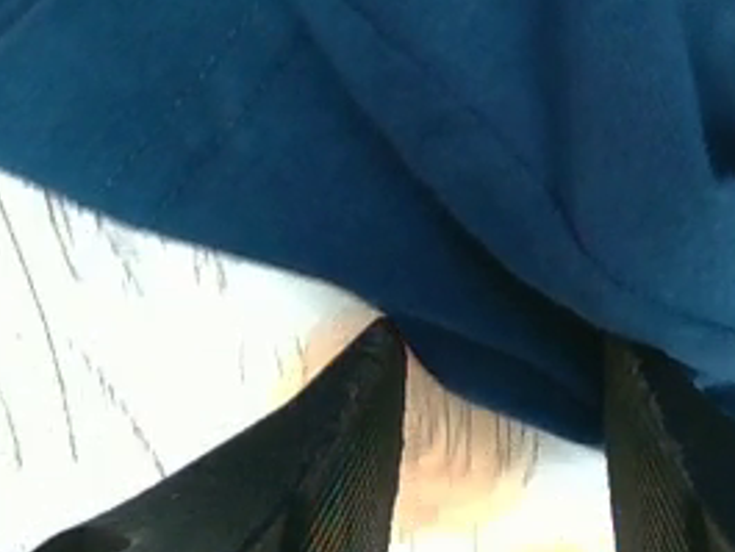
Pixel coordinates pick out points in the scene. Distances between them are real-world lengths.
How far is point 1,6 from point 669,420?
9.8cm

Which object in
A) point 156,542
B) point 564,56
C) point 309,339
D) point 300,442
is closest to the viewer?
point 156,542

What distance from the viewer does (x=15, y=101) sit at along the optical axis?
5.72 inches

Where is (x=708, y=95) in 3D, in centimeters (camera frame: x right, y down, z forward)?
(4.0, -2.1, 12.4)

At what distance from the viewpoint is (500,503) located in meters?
0.173

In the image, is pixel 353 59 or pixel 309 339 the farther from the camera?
pixel 309 339

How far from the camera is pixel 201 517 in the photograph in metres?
0.085

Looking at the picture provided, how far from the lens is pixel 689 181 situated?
0.123m

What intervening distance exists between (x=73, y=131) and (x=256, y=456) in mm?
65

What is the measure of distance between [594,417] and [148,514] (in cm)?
8.3

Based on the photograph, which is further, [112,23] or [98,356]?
[98,356]

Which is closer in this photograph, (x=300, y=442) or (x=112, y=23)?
(x=300, y=442)

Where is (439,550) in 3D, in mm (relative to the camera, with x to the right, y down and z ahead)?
(12, 44, 180)

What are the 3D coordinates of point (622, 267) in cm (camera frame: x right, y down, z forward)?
(3.1, -0.1, 12.9)

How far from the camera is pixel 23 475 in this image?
190 mm

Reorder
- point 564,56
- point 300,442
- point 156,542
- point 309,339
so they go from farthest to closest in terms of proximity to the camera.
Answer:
point 309,339 > point 564,56 > point 300,442 > point 156,542

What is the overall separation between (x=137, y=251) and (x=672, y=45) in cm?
8.5

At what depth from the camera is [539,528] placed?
17.3cm

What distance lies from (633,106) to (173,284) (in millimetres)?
77

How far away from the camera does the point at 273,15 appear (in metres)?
0.136

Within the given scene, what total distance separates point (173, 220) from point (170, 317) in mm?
26

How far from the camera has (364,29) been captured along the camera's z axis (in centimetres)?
12.8

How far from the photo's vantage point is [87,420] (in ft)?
0.598
